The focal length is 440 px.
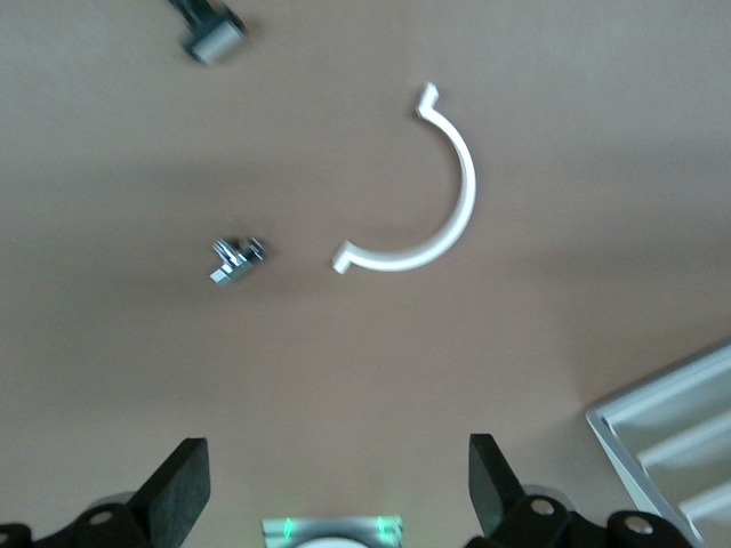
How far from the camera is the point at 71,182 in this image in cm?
42.5

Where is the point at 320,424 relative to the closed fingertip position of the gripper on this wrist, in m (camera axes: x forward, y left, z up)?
(0.380, 0.050, -0.117)

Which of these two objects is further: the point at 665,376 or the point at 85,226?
the point at 665,376

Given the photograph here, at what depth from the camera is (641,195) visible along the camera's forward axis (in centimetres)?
44.8

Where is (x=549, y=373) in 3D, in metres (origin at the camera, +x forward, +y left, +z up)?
(0.527, -0.216, -0.114)

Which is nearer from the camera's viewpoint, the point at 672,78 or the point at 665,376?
the point at 672,78

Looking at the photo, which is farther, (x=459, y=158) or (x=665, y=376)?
(x=665, y=376)

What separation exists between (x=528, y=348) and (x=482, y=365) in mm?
56

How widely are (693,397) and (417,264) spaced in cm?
36.0

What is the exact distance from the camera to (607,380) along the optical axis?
0.534m

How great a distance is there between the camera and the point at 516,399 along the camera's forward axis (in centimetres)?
53.9

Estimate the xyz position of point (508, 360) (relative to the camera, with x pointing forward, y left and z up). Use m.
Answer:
(0.518, -0.164, -0.095)

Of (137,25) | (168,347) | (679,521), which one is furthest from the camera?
(168,347)

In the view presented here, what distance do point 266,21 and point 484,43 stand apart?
192mm

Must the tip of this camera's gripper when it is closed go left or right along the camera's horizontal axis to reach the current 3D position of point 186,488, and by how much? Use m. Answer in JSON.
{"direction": "left", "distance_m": 0.044}

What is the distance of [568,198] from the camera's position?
17.57 inches

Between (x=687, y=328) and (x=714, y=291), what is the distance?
0.163ft

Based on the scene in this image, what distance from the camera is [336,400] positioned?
0.532m

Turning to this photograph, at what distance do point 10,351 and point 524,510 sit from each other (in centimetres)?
58.6

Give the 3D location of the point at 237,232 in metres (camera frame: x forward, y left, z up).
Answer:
(0.449, 0.134, 0.047)

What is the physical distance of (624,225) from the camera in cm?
45.9

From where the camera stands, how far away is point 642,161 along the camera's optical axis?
0.434 meters

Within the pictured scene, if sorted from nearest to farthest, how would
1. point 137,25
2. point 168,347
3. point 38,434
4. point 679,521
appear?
point 137,25, point 679,521, point 168,347, point 38,434

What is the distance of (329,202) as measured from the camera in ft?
1.446

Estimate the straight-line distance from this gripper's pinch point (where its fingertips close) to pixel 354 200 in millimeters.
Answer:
310

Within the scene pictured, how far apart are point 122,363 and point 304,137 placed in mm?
331

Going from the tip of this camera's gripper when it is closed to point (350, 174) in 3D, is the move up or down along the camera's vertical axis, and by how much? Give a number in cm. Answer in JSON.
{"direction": "up", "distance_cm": 16.4}
